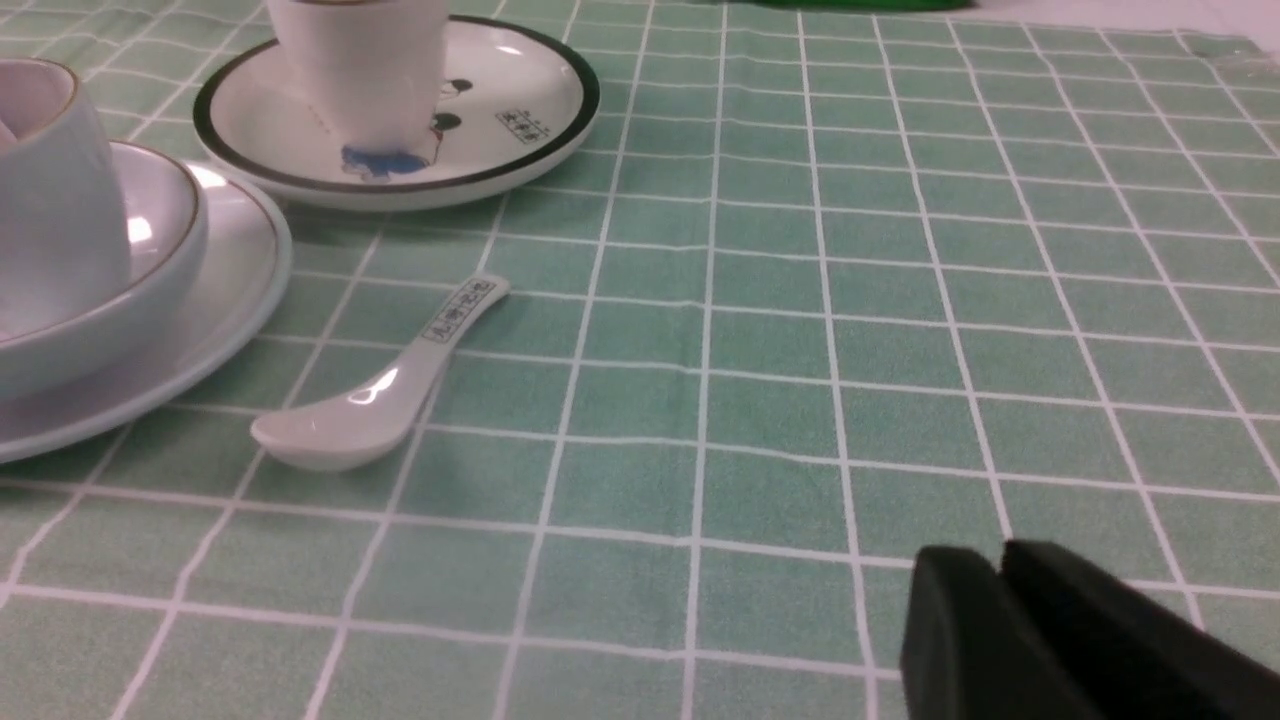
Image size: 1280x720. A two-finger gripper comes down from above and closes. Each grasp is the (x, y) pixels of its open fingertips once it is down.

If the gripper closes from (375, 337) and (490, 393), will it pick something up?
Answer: Yes

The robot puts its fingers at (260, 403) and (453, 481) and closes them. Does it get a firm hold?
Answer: Yes

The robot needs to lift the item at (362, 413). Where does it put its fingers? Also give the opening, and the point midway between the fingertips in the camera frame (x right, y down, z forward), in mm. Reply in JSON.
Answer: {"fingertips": [[348, 353], [497, 408]], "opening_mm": 63, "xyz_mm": [-84, 1, 321]}

